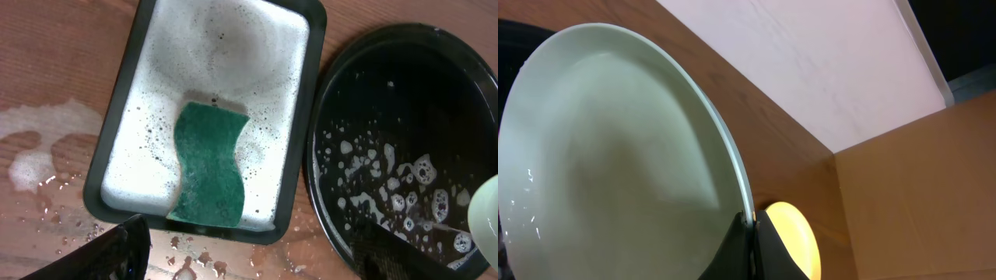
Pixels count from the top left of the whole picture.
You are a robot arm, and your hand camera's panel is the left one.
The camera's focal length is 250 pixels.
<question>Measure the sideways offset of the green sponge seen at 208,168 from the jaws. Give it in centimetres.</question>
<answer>It's 4.0 cm left.</answer>
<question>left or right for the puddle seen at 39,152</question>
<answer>Left.</answer>
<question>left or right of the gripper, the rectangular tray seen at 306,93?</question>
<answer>From what I can see, right.</answer>
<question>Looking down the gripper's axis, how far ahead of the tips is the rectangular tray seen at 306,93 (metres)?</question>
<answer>The rectangular tray seen at 306,93: 0.218 m.</answer>
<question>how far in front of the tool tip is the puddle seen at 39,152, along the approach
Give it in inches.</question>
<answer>I'd say 5.2 in.</answer>
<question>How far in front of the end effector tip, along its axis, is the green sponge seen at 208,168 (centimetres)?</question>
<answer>13.4 cm from the fingertips.</answer>
